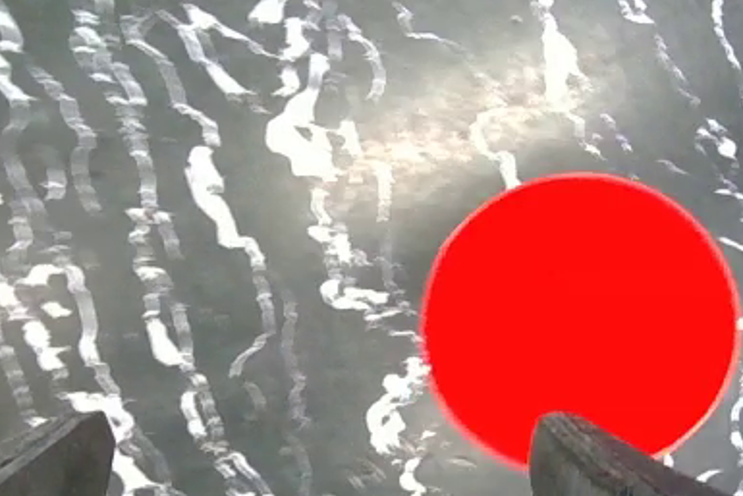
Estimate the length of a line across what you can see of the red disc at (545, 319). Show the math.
Actual size ≈ 8.4 cm
Edges: (419, 329), (738, 305)
Apparent size = sqrt((738 - 419)^2 + (329 - 305)^2) = 320 px
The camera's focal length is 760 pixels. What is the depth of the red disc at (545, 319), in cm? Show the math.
Depth = focal length * actual size / apparent size = 760 * 8.4 / 320 = 19.9 cm
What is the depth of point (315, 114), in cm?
36.6
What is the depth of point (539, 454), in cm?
14.5
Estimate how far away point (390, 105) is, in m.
0.358
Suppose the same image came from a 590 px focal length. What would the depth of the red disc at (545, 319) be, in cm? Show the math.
Depth = focal length * actual size / apparent size = 590 * 8.4 / 320 = 15.5 cm
